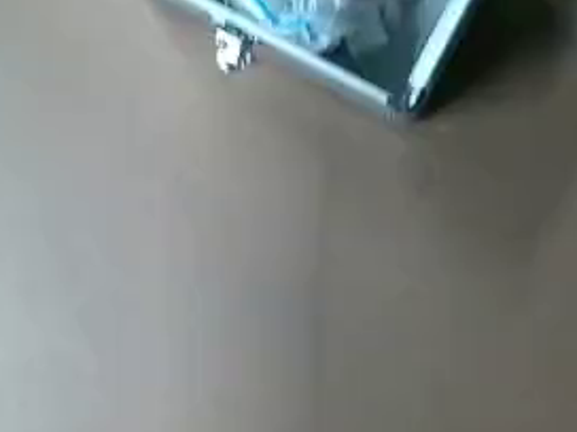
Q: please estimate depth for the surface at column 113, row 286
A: about 0.674 m
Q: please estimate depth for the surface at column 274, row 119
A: about 0.649 m
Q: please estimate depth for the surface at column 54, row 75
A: about 0.678 m
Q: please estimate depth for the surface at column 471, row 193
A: about 0.624 m
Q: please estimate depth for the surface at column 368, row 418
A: about 0.641 m
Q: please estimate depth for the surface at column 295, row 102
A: about 0.646 m
